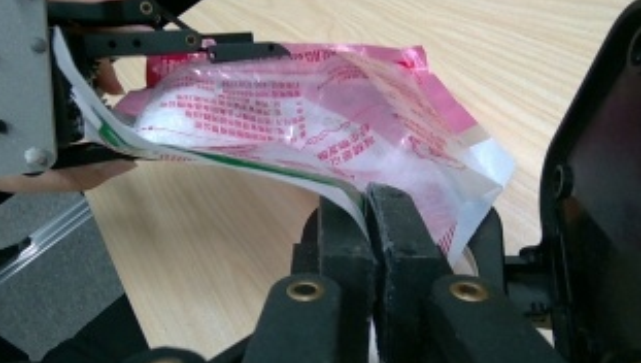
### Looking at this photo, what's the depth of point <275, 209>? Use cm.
29.3

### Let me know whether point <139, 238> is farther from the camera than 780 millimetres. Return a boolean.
false

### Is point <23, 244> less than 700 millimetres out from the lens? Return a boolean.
false

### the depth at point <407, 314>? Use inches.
3.0

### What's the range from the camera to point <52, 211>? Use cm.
133.5

